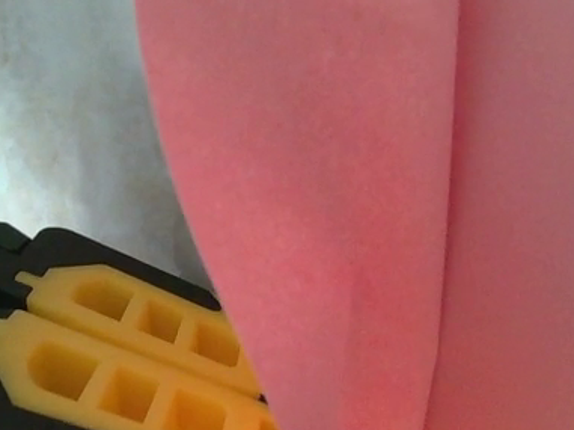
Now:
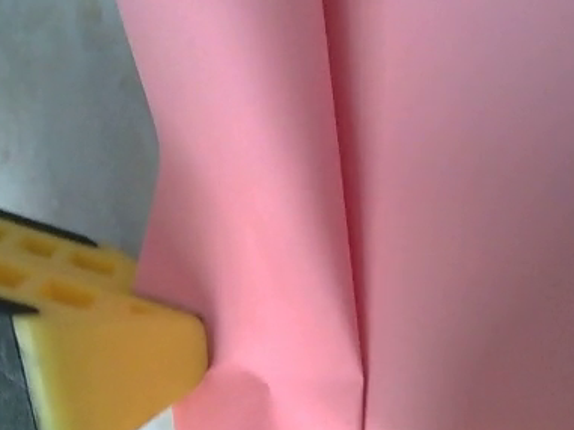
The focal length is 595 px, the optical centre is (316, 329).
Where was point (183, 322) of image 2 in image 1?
moved
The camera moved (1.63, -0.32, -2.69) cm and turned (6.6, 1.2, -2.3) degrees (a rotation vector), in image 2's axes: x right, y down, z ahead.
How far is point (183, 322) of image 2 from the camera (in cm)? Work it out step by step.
In image 1: it moved, so can't triangulate
Estimated depth ~ 12.2 cm
